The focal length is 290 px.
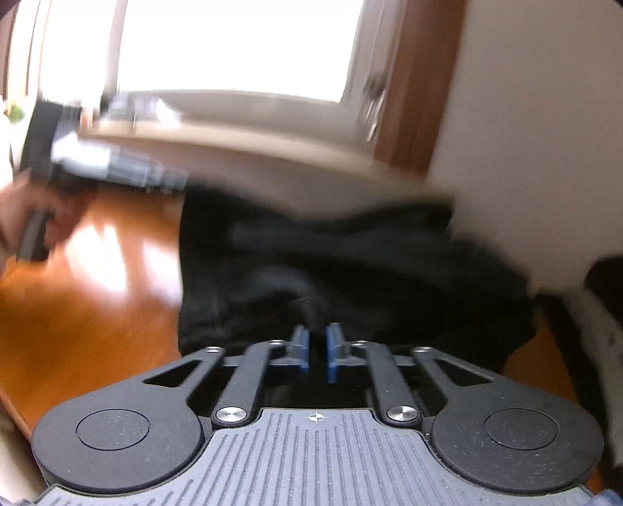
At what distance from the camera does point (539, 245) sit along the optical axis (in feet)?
1.158

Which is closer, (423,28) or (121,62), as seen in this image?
(423,28)

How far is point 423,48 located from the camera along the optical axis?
0.851 feet

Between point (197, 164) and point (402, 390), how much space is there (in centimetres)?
41.7

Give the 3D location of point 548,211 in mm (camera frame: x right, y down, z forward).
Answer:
(348, -79, 328)

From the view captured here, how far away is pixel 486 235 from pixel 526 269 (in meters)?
0.101

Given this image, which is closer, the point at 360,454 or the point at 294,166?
the point at 360,454

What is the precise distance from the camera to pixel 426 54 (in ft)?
0.861

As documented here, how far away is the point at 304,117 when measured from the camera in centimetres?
42.7

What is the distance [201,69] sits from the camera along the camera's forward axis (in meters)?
0.424

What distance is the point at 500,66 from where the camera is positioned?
25.7cm

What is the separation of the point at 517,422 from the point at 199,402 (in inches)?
3.08

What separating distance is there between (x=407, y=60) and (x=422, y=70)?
0.071ft

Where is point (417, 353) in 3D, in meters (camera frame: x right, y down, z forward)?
(0.032, 0.028, 0.084)

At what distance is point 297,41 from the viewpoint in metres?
0.392

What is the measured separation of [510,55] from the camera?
24.5cm
